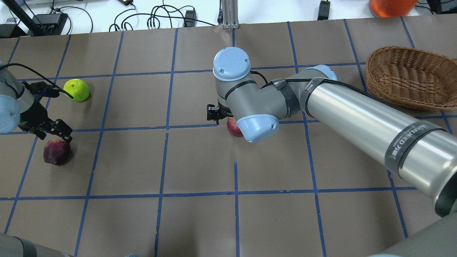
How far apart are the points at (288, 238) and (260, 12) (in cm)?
100.9
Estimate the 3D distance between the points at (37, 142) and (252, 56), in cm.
86.2
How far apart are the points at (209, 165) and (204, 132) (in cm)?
11.9
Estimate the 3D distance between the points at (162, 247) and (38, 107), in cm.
52.0
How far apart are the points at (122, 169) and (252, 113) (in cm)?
56.6
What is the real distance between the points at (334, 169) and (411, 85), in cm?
42.9
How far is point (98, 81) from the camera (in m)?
0.994
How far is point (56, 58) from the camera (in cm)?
106.7
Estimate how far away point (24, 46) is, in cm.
110.7
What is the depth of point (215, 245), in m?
0.726
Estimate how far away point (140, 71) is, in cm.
100.2
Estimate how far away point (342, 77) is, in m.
0.941
